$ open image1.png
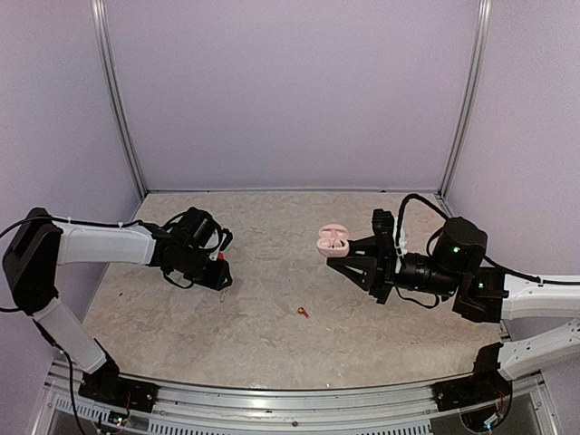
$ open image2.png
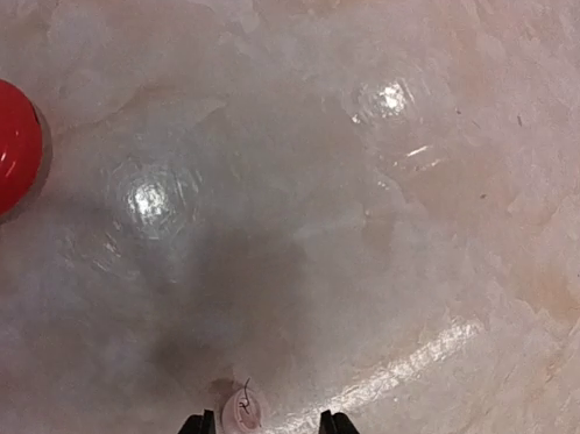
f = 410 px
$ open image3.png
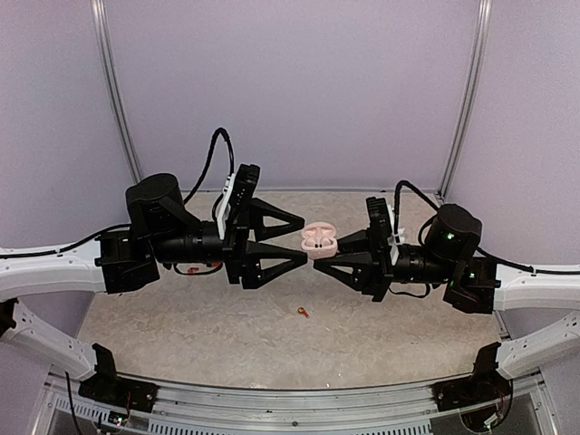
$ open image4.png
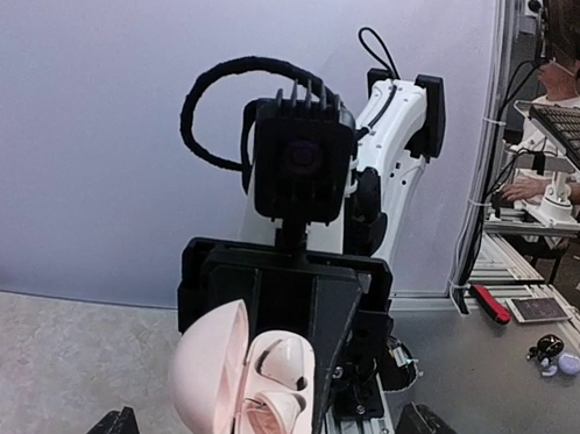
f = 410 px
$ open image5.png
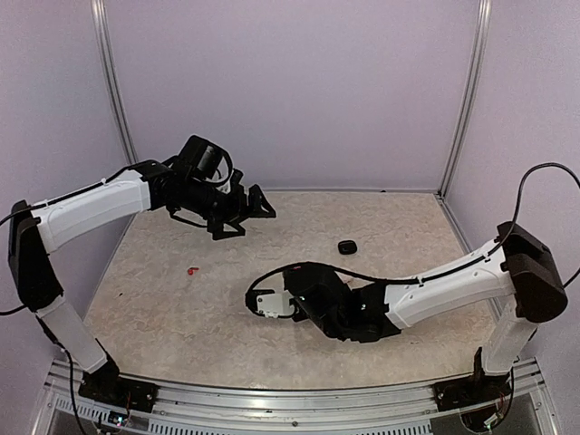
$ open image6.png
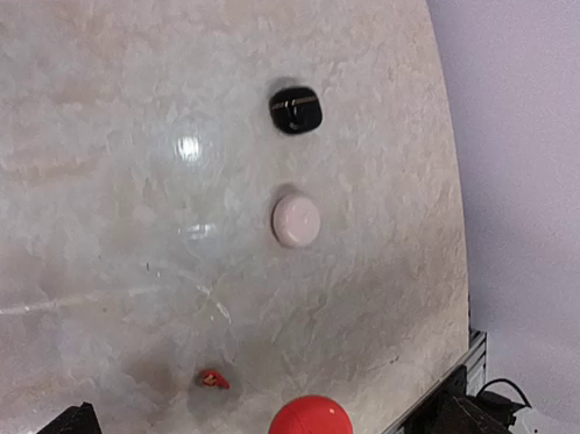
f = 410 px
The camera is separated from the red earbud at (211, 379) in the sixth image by 12.2 inches.
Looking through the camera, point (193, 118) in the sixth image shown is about 12.5 inches away.
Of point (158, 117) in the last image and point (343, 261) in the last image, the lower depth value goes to point (158, 117) in the last image.
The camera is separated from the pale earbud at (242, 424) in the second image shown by 5.3 inches.
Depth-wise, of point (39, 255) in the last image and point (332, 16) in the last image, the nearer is point (39, 255) in the last image.
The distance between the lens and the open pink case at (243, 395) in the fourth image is 4.2 inches.
